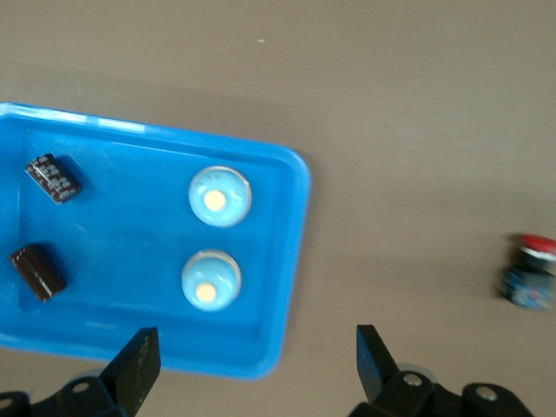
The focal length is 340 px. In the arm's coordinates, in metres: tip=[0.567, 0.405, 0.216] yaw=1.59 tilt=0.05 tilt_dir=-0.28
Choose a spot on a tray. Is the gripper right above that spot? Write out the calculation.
Tray: at (120, 242)
Where the gripper would land: (271, 231)
Gap right in the image ≈ -0.169 m
Gap up in the image ≈ -0.011 m
Image right, in the arm's axes = (cos(yaw), sin(yaw)) = (cos(1.59), sin(1.59)) = (-0.019, 1.000)
Image up, in the arm's axes = (-sin(yaw), cos(yaw)) = (-1.000, -0.019)
Move = gap right × image right + gap up × image up = -0.169 × (-0.019, 1.000) + (-0.011) × (-1.000, -0.019) = (0.014, -0.169) m
New position = tip + move = (0.567, 0.405) + (0.014, -0.169) = (0.581, 0.236) m
Length of the move = √(0.014² + (-0.169)²) = 0.170 m
Lined up (within 0.02 m)? 0.170 ≥ 0.02, so no
